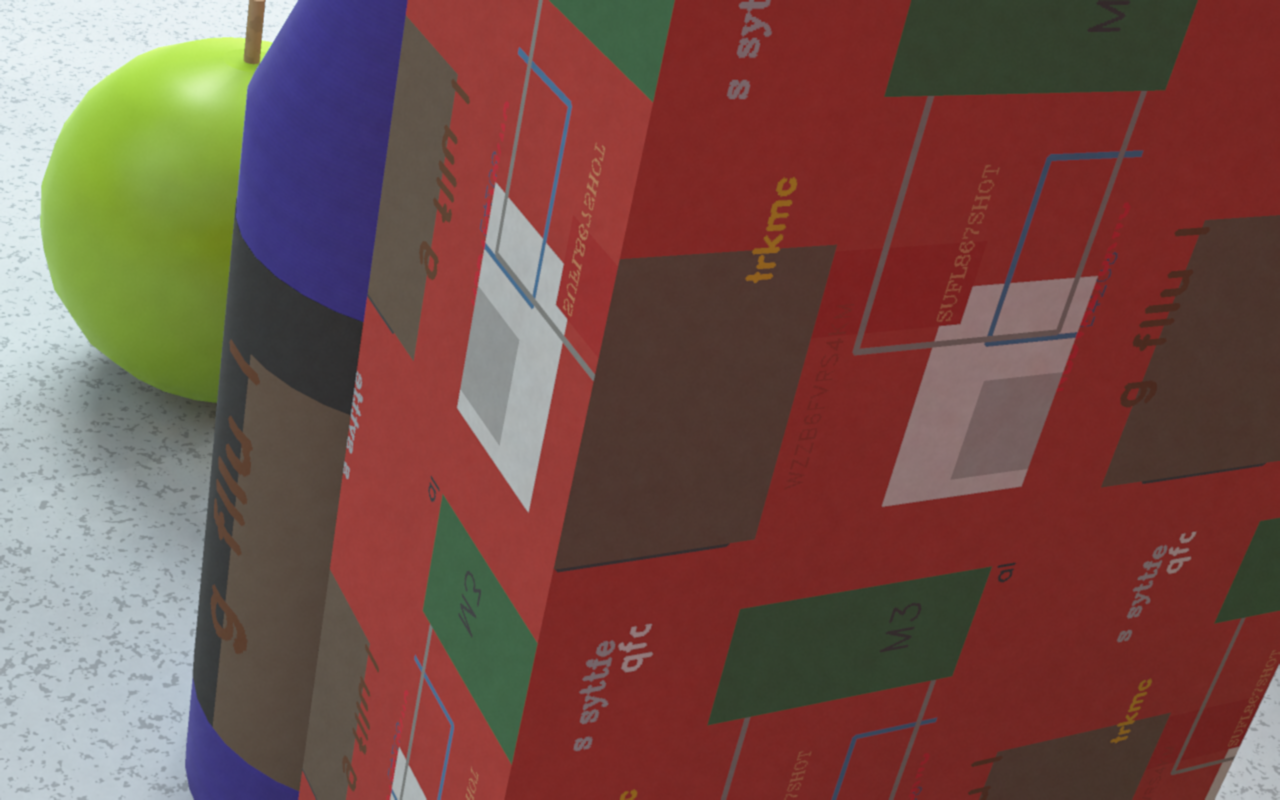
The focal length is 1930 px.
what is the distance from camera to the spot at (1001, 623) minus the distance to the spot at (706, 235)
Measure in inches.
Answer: 1.7 in, approximately.
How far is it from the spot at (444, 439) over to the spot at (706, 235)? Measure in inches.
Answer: I'd say 1.5 in.
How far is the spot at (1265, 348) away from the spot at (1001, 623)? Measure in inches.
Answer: Looks like 1.4 in.
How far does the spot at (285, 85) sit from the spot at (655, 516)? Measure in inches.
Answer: approx 2.6 in
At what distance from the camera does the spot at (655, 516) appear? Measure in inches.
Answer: Approximately 5.9 in.
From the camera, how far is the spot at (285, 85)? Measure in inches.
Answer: That's 7.4 in.
